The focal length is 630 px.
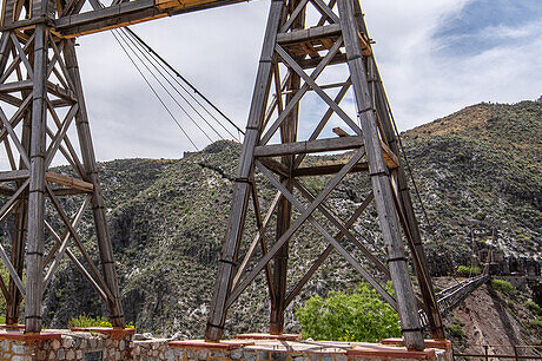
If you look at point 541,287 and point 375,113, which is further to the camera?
point 541,287

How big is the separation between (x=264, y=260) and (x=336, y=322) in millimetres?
6779

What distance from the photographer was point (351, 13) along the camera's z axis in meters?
8.98

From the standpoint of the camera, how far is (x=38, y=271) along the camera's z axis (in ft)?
32.2

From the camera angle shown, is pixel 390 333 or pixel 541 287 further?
pixel 541 287

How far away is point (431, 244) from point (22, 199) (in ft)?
97.2

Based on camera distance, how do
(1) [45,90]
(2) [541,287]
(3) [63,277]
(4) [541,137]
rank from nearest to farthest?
1. (1) [45,90]
2. (2) [541,287]
3. (3) [63,277]
4. (4) [541,137]

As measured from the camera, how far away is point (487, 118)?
5764 cm

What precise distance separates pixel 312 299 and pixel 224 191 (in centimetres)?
3097

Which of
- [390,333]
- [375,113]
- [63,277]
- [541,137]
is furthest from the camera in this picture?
[541,137]

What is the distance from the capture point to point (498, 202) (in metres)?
42.0

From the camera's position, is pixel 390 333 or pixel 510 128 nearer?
pixel 390 333

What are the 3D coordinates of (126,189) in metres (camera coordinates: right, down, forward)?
(-14.44, 0.86, 60.49)

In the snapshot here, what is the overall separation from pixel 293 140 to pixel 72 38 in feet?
16.4

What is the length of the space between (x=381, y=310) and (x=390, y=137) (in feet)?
20.0

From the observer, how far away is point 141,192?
51.9 m

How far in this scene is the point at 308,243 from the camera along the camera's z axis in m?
35.0

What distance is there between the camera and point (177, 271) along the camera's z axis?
125 feet

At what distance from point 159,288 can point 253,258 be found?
94.1ft

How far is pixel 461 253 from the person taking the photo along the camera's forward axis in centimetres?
3656

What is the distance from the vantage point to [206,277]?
37.3 metres

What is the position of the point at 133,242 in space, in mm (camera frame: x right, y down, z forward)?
(-10352, 4585, 45691)

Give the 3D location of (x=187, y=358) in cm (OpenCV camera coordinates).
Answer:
(-107, 219, 776)
